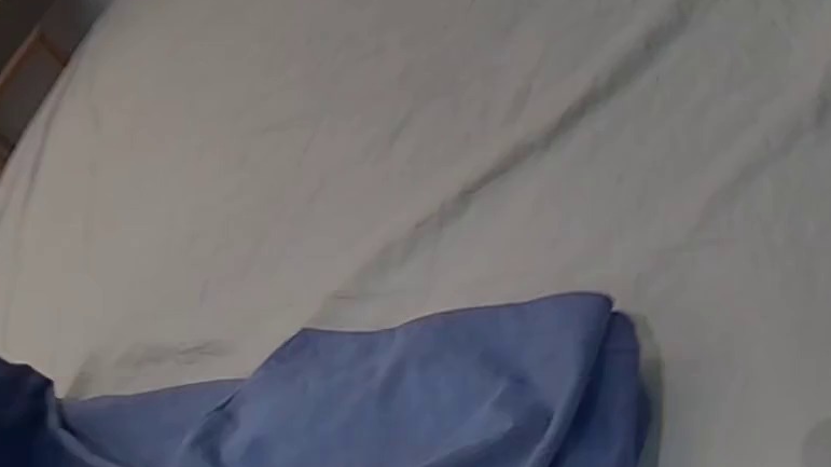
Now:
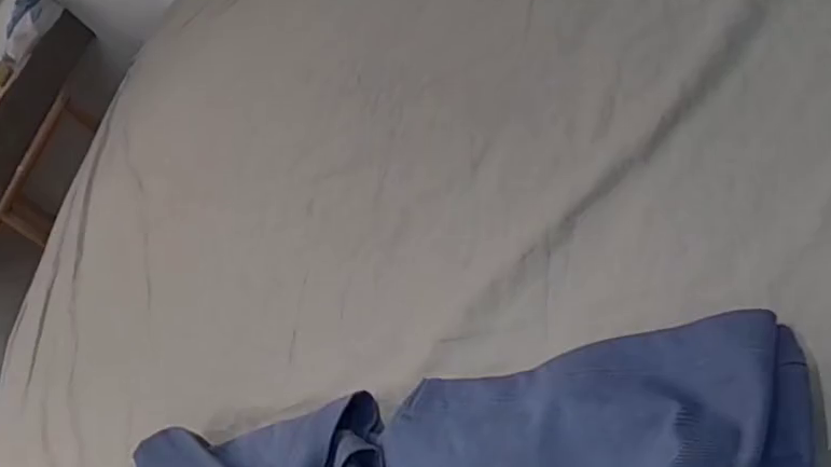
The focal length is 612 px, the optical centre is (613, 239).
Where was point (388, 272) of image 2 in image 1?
[299, 228]
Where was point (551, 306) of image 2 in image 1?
[435, 275]
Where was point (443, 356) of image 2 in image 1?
[330, 312]
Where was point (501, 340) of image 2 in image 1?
[386, 302]
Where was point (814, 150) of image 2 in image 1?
[705, 153]
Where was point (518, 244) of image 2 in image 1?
[417, 213]
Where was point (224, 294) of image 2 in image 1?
[153, 235]
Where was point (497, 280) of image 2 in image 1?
[392, 246]
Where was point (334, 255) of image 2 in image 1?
[255, 207]
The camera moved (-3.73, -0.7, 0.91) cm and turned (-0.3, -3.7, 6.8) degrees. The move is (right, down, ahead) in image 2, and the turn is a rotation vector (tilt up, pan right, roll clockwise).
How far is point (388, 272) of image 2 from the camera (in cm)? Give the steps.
Match in image 1: (299, 228)
Lens distortion: too large to triangulate
Depth by eye ≈ 36.3 cm
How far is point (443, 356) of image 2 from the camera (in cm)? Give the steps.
Match in image 1: (330, 312)
Lens distortion: too large to triangulate
Depth by eye ≈ 31.2 cm
